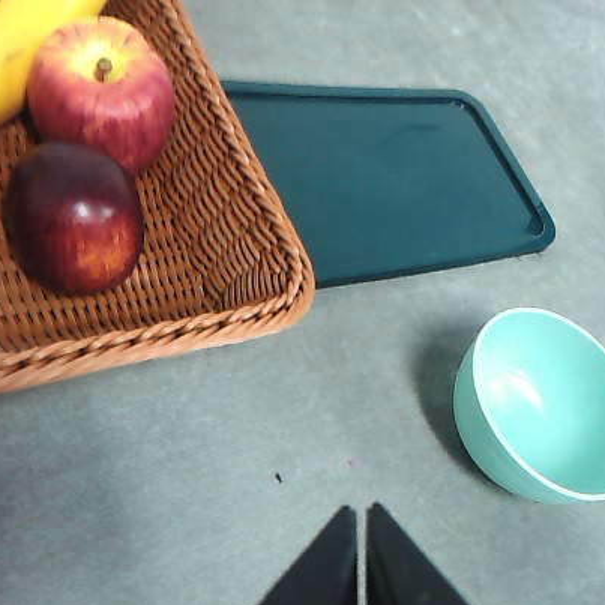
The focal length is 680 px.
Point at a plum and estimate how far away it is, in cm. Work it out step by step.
Pixel: (75, 216)
Opposite edges: (61, 143), (83, 295)
Apparent span = sqrt((83 - 61)^2 + (295 - 143)^2) = 154 px
Actual span ≈ 6.7 cm
Distance = focal length * actual span / apparent span = 680 * 6.7 / 154 = 29.6 cm
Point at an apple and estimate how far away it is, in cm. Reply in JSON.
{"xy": [102, 90], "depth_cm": 32.4}
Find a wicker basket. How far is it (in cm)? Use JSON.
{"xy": [225, 285], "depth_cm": 36.5}
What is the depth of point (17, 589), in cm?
27.6
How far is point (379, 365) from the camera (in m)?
0.414
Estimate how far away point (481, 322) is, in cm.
47.3
